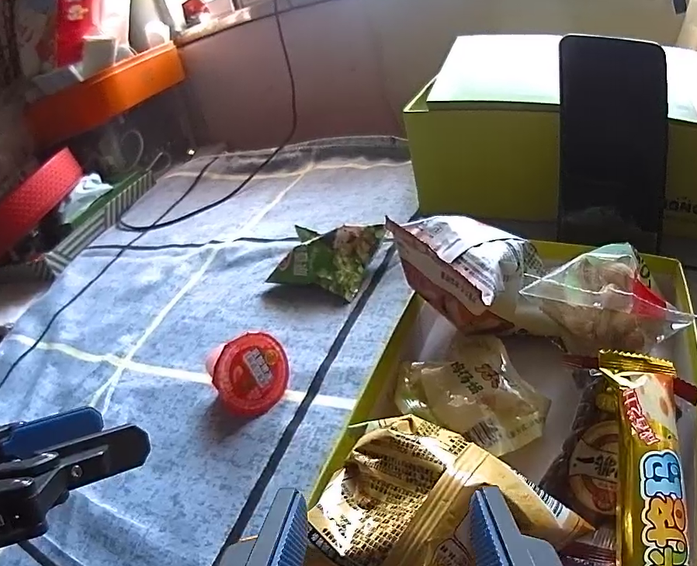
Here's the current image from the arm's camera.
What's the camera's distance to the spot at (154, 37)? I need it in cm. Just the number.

67.0

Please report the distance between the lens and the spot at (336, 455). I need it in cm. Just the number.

18.8

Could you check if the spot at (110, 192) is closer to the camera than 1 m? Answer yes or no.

yes

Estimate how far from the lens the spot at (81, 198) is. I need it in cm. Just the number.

60.6

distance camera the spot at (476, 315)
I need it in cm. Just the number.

21.1

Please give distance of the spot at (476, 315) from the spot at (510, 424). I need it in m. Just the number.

0.051

